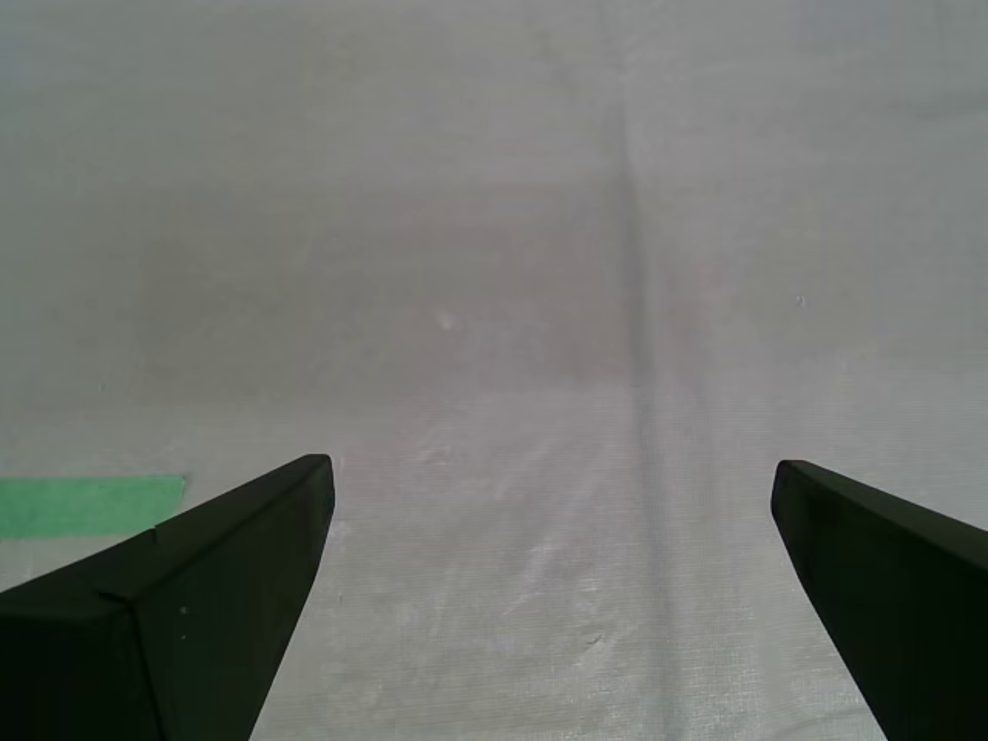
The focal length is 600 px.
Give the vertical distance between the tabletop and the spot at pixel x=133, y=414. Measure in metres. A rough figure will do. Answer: roughly 0.00 m
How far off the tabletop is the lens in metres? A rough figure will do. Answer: roughly 0.21 m
